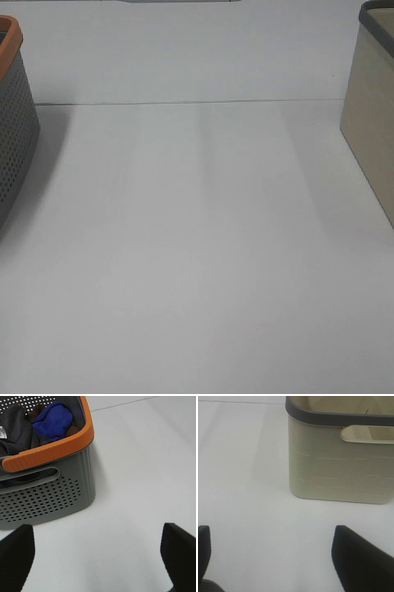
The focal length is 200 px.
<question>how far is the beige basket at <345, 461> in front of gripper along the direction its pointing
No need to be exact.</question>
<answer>Around 0.21 m forward.</answer>
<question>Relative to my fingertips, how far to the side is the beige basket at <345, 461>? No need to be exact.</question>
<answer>From here, 0.12 m right.</answer>
